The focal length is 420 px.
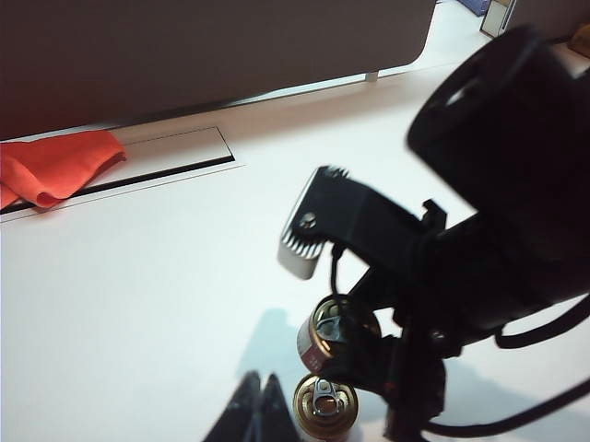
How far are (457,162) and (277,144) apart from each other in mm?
500

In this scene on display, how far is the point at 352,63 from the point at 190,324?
524mm

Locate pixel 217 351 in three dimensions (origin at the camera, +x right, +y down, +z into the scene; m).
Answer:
(-0.083, 0.126, 0.408)

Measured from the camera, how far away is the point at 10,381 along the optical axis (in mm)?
379

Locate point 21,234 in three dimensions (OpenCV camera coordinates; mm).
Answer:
(-332, 14, 496)

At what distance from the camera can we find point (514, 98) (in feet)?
0.462

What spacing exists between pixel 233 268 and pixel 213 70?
0.326 m

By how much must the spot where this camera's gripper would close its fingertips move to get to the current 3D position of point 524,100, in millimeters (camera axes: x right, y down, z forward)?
(83, -79, 46)

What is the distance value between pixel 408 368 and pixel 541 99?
0.469 ft

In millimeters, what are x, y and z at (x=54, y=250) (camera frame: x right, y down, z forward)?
(-284, 33, 482)

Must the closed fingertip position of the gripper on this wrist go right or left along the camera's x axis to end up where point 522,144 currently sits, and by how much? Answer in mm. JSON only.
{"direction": "right", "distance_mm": 86}

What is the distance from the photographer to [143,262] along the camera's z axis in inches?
18.77

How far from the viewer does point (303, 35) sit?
0.649m

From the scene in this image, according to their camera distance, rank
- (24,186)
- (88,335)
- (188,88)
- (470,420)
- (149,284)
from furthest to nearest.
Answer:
(188,88)
(24,186)
(149,284)
(88,335)
(470,420)

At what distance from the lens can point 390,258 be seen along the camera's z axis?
0.220 meters

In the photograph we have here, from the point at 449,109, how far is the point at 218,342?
333 mm

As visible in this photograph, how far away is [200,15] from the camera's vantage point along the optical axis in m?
0.566

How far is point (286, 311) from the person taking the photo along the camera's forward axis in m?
0.441

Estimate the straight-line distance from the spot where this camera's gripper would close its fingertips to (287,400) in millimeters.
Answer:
311

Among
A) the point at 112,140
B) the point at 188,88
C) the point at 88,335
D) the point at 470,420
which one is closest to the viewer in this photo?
the point at 470,420

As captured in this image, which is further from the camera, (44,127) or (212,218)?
(44,127)

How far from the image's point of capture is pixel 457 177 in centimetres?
16.7

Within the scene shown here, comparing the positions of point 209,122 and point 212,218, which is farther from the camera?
point 209,122

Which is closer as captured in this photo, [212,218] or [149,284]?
[149,284]

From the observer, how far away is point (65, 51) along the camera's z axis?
0.531m

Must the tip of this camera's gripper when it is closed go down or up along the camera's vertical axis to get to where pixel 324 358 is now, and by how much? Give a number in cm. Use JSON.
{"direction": "down", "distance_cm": 5.3}

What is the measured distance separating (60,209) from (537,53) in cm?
54.5
